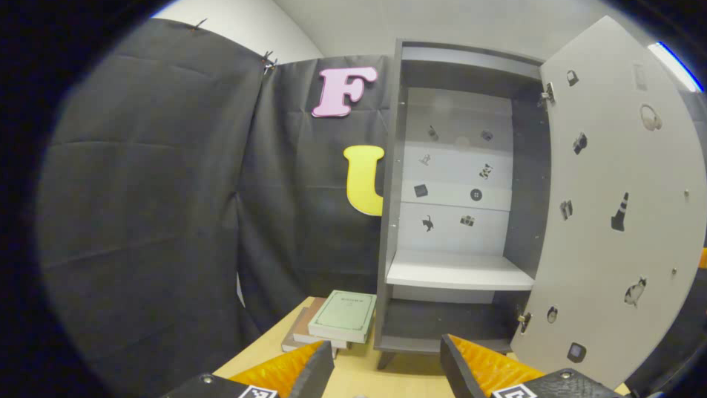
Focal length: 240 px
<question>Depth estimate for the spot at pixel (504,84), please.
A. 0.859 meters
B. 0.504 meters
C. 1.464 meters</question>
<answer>B. 0.504 meters</answer>
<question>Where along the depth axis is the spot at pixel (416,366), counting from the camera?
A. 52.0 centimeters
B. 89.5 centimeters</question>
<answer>A. 52.0 centimeters</answer>
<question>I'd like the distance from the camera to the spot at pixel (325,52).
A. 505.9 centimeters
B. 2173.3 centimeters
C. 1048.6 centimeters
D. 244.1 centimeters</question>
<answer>D. 244.1 centimeters</answer>
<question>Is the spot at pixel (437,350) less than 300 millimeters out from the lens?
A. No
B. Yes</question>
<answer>A. No</answer>
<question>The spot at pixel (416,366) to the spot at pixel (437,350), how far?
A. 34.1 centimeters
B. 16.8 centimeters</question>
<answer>B. 16.8 centimeters</answer>
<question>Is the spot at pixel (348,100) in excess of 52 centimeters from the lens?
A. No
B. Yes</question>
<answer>B. Yes</answer>
